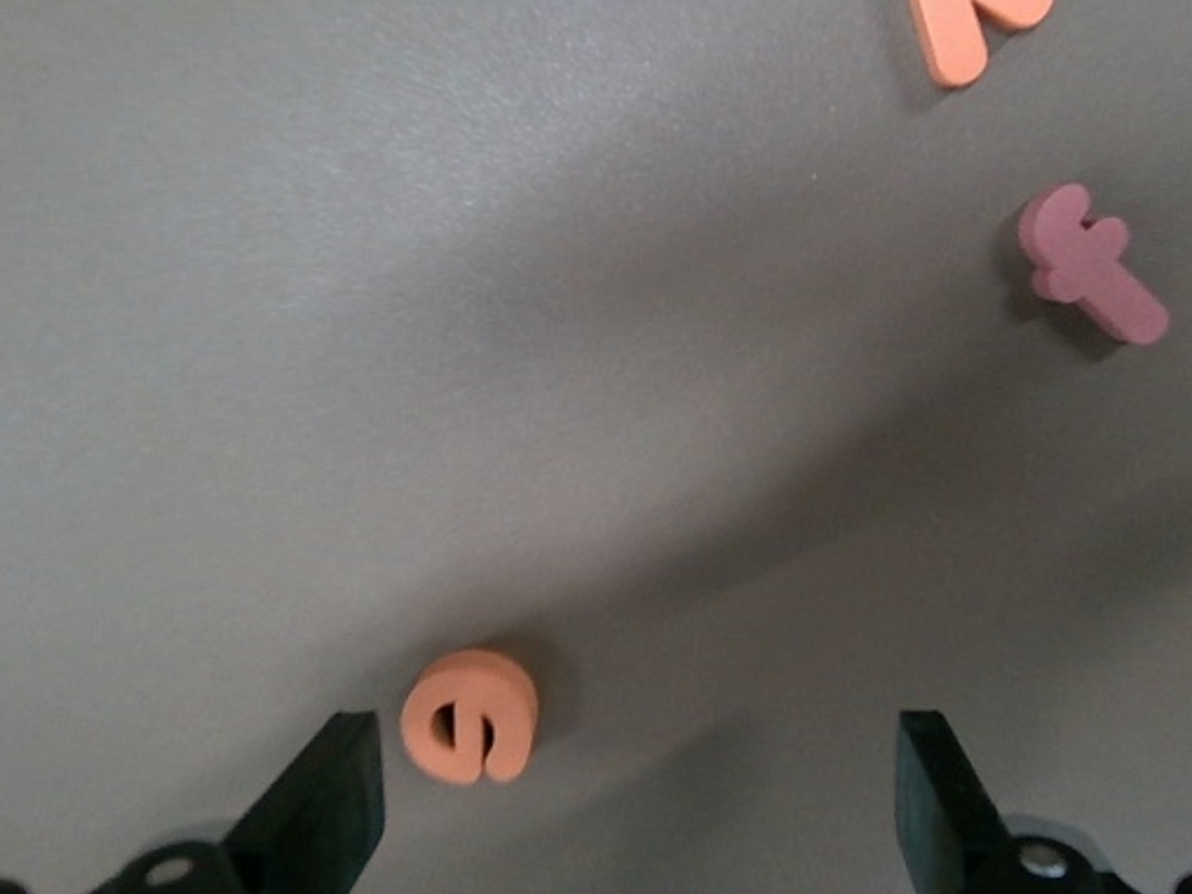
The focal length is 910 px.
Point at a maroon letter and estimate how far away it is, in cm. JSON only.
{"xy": [1089, 263], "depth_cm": 16.1}
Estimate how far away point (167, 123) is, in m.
0.157
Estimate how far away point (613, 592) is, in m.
0.178
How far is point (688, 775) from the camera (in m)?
0.187
